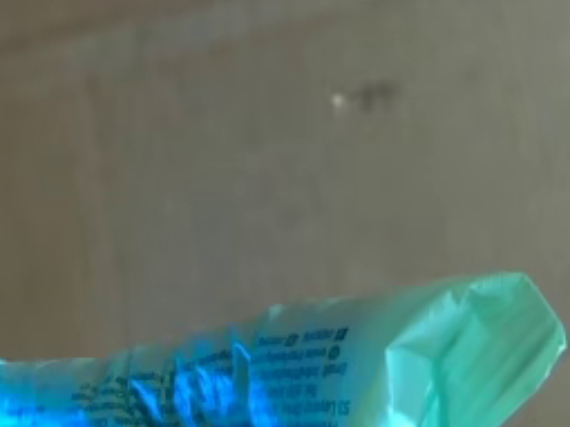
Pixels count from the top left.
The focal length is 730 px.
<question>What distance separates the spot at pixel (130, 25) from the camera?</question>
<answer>247 millimetres</answer>
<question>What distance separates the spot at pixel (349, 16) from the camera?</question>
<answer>242 millimetres</answer>
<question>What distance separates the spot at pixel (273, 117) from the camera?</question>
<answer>243 millimetres</answer>
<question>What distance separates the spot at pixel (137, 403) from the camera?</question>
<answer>109 millimetres</answer>
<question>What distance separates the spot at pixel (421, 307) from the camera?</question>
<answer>89 millimetres</answer>
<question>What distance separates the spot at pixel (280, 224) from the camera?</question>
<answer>242 millimetres</answer>
